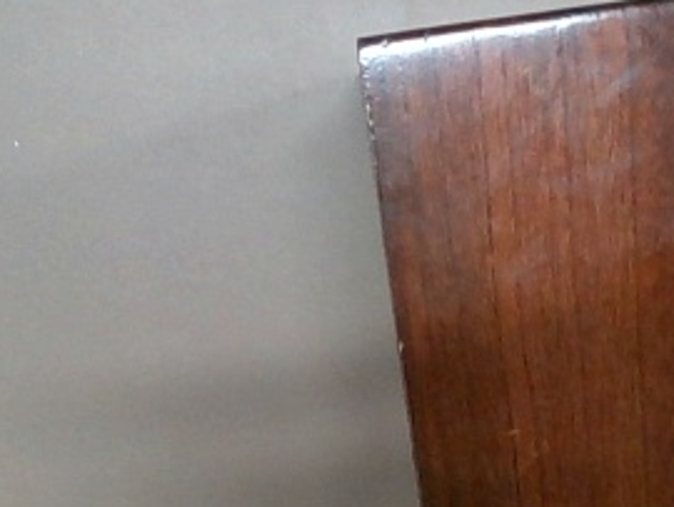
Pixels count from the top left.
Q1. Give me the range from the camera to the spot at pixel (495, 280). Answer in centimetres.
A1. 35.1

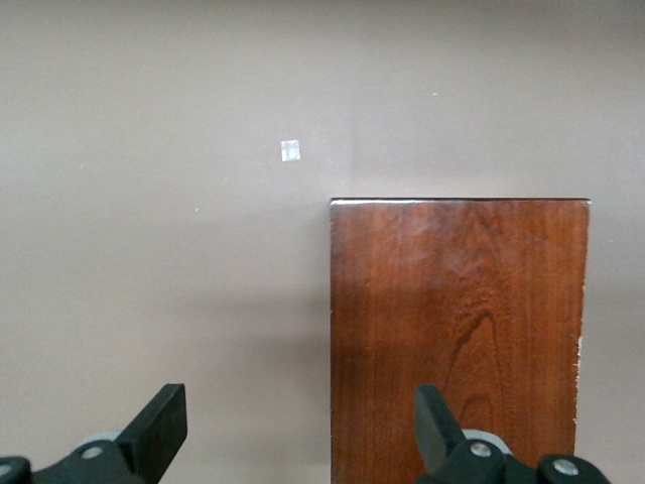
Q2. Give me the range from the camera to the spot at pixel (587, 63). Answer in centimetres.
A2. 56.5

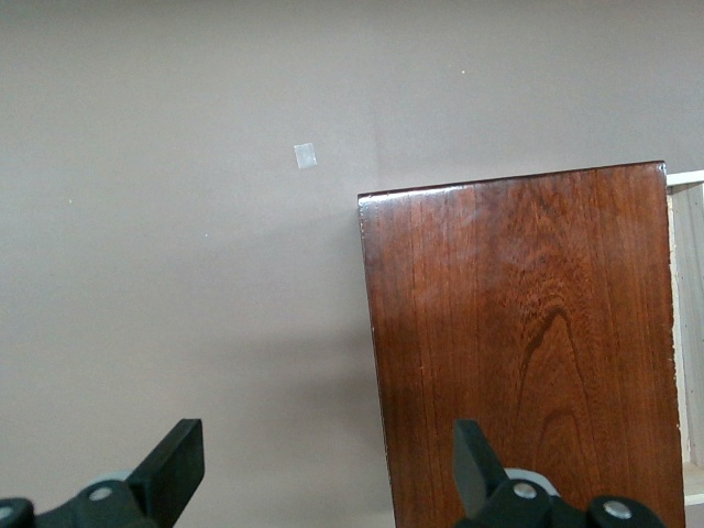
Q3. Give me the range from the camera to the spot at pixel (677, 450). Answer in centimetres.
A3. 36.9

